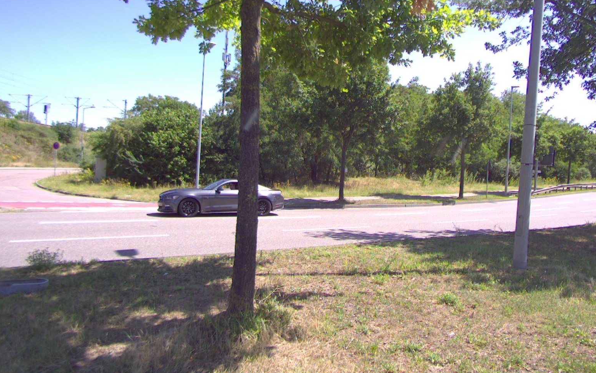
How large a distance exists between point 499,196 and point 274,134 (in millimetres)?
17425

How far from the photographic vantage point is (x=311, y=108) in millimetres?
19185

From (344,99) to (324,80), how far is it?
16.1m

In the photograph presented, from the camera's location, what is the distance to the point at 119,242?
7.82 meters

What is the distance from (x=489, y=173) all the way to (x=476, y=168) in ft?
7.29

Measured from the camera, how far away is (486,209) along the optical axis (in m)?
18.4

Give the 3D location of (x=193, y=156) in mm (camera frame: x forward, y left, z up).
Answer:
(27492, 7386, 2030)

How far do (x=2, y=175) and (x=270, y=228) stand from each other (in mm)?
30429

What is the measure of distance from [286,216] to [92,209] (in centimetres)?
715

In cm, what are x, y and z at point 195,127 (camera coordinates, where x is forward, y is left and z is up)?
(2723, 725, 401)

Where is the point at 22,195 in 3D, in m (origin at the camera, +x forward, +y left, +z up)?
(19.46, 13.59, -0.42)

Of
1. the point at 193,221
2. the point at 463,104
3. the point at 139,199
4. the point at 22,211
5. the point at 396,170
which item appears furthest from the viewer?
the point at 396,170

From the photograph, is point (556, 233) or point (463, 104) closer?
point (556, 233)

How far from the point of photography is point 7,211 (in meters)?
13.0

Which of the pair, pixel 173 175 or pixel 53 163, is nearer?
pixel 173 175

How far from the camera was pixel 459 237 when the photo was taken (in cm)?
839

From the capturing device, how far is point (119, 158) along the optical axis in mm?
27373

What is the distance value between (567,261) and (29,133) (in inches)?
2559

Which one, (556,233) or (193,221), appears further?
(193,221)

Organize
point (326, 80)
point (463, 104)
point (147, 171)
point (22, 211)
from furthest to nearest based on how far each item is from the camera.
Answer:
point (147, 171) > point (463, 104) > point (22, 211) > point (326, 80)

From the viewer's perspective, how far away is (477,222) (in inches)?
501

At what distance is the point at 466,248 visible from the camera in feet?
22.8

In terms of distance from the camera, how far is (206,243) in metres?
8.03
